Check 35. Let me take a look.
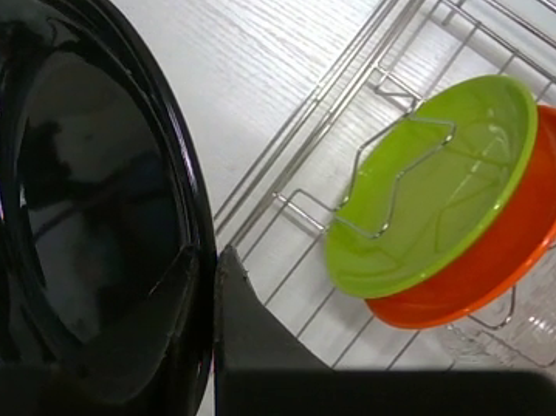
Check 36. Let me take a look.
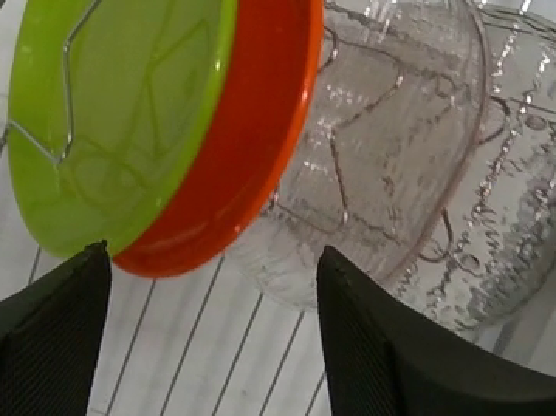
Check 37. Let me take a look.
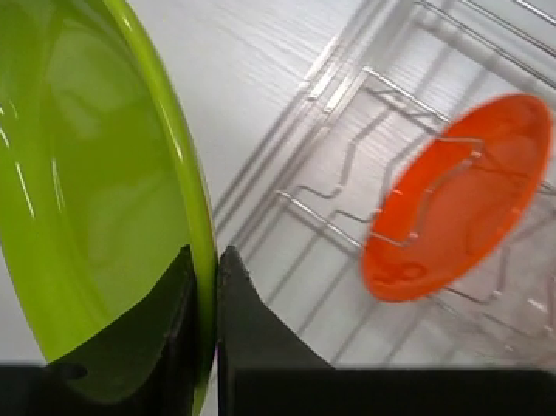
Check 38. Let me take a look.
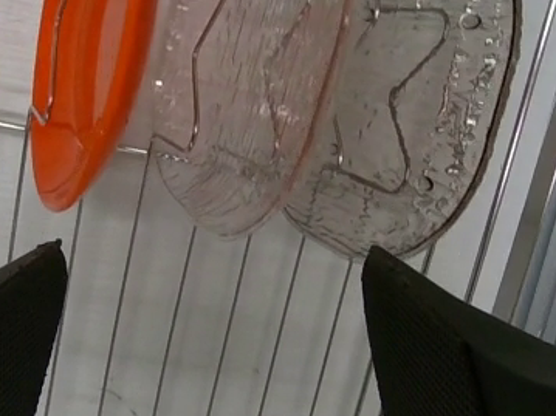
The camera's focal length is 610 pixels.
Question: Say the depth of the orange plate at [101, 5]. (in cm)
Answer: 19.6 cm

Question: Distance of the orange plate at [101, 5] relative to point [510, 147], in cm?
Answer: 26.1 cm

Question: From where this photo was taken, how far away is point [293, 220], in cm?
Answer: 29.0 cm

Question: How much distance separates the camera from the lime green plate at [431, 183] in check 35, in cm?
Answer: 34.5 cm

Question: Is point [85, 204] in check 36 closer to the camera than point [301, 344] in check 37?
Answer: no

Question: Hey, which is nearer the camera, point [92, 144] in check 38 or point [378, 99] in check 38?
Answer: point [92, 144] in check 38

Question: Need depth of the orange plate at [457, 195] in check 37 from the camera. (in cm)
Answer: 36.8 cm

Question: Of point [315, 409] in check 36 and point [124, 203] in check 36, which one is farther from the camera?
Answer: point [315, 409] in check 36

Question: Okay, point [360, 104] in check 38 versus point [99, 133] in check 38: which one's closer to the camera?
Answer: point [99, 133] in check 38

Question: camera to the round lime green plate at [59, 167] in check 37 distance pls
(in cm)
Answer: 21.3 cm

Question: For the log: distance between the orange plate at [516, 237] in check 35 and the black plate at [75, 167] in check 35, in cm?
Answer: 20.5 cm

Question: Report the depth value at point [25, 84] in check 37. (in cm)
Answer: 20.6 cm

